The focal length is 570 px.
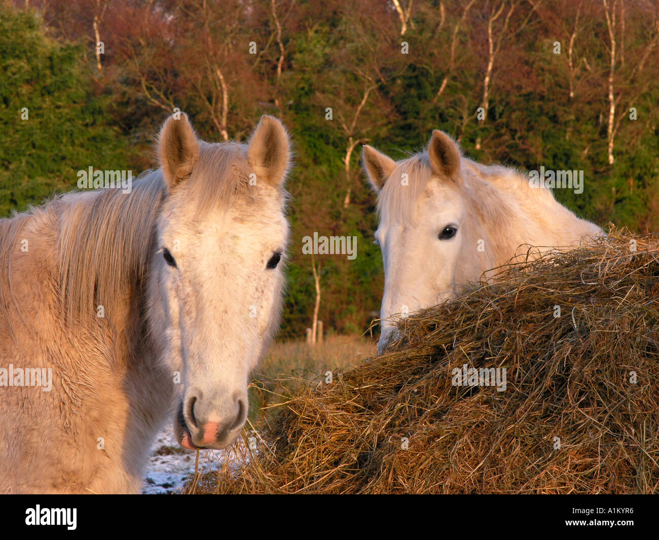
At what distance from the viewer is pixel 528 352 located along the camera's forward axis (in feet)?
9.89

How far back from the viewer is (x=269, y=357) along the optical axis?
9.59m

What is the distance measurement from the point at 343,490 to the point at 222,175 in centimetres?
164

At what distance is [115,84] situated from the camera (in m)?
18.1

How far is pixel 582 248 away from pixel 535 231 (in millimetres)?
680

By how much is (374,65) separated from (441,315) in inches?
694

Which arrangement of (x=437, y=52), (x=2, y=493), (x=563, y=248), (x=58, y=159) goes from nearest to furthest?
(x=2, y=493) → (x=563, y=248) → (x=58, y=159) → (x=437, y=52)

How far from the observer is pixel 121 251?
2625 millimetres

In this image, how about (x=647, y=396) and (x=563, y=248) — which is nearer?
(x=647, y=396)

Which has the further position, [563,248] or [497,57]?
[497,57]

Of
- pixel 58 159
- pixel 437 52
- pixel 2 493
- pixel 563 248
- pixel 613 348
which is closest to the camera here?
pixel 2 493

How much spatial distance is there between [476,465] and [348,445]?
67cm

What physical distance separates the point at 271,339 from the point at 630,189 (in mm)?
16634

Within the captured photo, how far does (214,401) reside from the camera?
2076 mm

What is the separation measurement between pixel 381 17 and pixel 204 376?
22.5 metres

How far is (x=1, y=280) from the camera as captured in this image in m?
2.53

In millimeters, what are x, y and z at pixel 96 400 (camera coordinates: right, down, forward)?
(-1031, 575, 2514)

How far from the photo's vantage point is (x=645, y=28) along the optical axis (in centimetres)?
1981

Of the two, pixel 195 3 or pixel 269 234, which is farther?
pixel 195 3

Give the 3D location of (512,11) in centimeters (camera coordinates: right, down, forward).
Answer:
(671, -949, 2089)

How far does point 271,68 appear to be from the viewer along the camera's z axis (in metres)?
21.0

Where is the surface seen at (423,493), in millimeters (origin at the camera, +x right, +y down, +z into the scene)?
(442, 1056, 2688)
